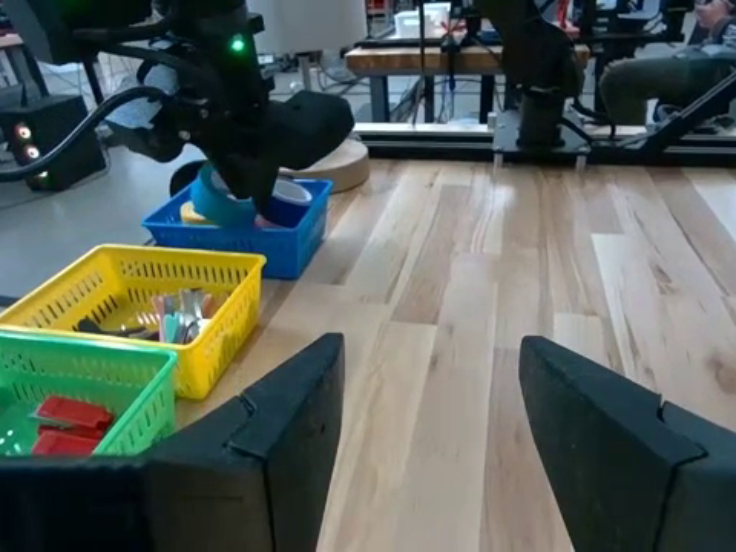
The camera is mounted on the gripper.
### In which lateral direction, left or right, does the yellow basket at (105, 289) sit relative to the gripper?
left

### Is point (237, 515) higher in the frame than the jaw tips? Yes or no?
no

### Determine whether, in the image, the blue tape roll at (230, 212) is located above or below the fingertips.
above

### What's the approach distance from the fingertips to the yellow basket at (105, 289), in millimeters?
around 283 mm

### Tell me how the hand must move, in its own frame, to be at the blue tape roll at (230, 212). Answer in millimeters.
left by 153 mm, down by 38 mm and forward by 338 mm

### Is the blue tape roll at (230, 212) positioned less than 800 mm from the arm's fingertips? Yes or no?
yes

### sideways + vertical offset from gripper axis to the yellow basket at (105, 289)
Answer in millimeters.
left by 247 mm and down by 90 mm

